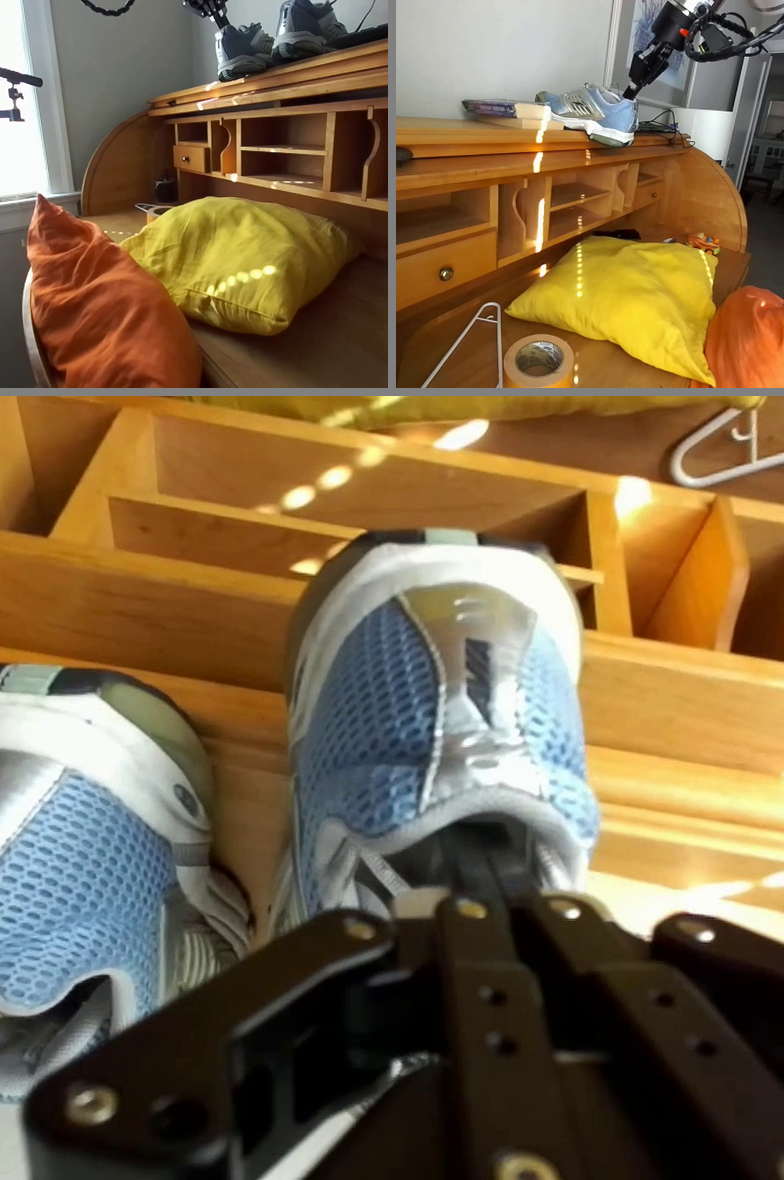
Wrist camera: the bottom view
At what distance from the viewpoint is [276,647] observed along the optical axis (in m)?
0.298

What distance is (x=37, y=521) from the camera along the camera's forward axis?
1.610 feet

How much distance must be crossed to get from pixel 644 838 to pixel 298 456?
309 mm

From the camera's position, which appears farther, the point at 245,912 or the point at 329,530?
the point at 329,530

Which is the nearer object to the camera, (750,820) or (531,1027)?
(531,1027)

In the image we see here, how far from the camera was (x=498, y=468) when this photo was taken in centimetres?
47.6

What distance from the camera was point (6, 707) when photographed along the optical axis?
217mm

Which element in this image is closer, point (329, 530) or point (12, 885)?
point (12, 885)

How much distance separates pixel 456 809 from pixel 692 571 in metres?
0.403

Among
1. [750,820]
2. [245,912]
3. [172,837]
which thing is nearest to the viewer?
[172,837]

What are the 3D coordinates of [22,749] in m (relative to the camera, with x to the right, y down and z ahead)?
(-0.102, -0.011, 0.212)

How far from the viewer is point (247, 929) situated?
0.357 metres

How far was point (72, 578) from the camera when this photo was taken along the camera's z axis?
11.16 inches

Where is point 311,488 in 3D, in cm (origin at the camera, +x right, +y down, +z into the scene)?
(-4.9, -18.2, 48.2)

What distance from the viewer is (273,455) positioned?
468mm

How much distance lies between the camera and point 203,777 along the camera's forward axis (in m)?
0.264

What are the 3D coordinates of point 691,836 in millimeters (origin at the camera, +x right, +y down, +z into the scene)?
(107, 18, 299)

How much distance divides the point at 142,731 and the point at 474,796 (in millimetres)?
118

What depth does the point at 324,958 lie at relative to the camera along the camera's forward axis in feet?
0.367

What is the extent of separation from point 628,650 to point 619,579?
0.143 meters

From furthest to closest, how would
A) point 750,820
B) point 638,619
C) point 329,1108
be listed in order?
point 638,619 → point 750,820 → point 329,1108

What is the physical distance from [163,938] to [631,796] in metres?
0.170

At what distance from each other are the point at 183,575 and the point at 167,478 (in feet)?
0.756
